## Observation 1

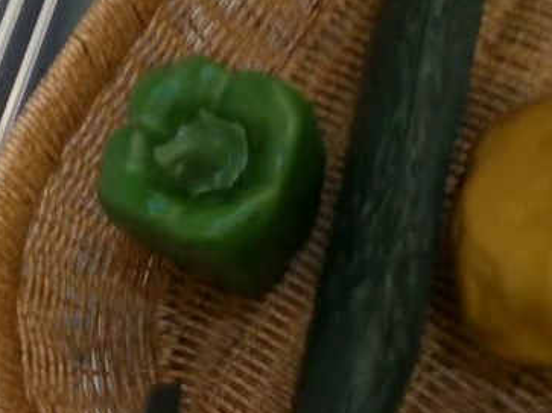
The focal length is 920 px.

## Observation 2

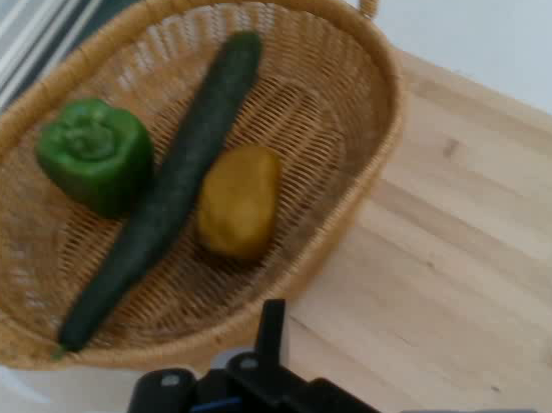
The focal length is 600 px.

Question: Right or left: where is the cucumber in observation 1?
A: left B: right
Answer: B

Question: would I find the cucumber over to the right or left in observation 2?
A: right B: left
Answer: B

